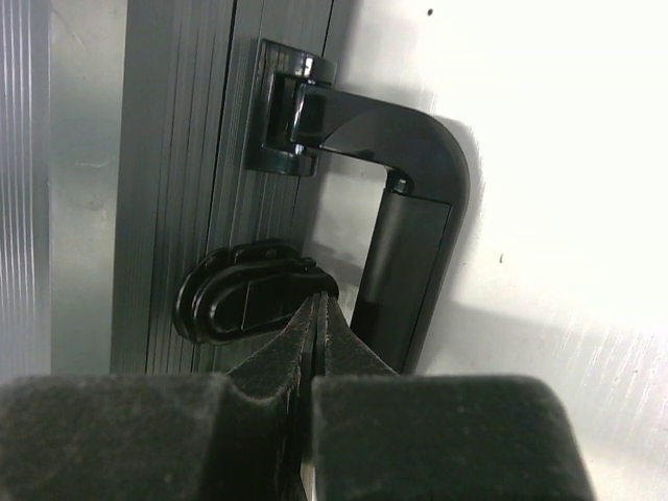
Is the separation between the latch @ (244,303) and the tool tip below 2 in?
Yes.
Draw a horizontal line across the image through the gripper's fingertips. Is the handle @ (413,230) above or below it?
Above.
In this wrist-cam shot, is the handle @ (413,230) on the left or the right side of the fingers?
Right.
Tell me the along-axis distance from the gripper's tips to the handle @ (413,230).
0.4 in.
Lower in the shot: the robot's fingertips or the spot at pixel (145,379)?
The spot at pixel (145,379).
